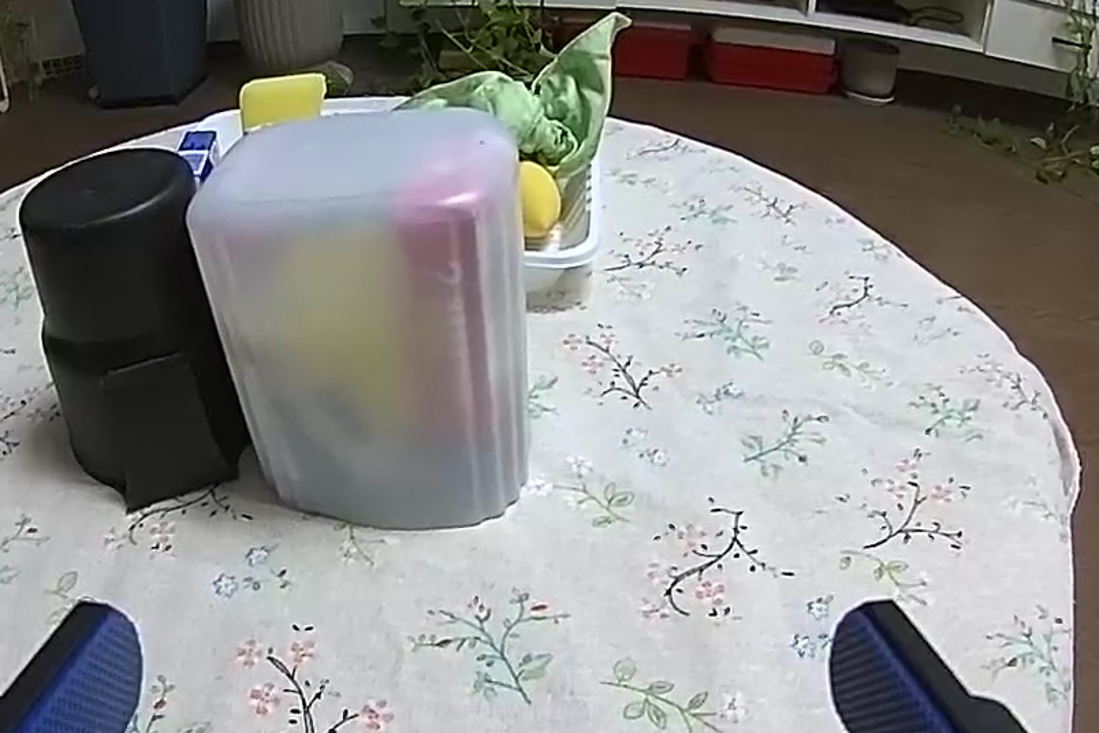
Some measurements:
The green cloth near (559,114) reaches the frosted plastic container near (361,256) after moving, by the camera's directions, 7.8 cm to the left, 10.9 cm down and 21.1 cm back.
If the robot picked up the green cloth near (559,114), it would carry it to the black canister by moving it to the left in the frame.
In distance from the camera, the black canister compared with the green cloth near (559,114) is closer.
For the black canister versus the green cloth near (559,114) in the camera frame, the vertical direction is down.
